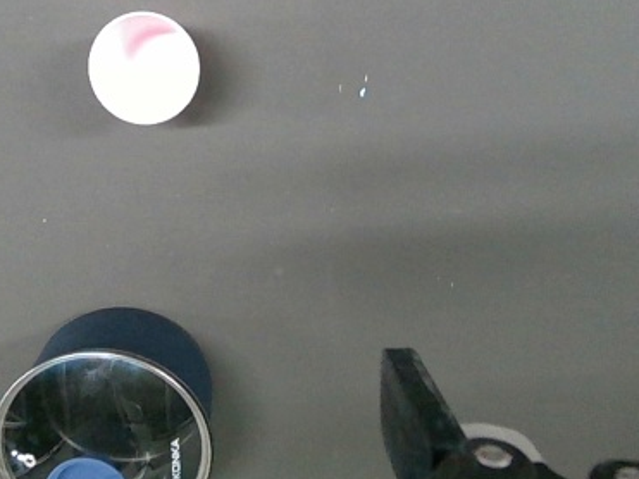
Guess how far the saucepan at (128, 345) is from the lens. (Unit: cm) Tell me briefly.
The depth is 52.2 centimeters.
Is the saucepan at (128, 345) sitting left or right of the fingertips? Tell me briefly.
Left, that's it.
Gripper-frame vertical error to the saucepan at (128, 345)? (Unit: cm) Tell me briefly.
Move 12.8 centimeters down.
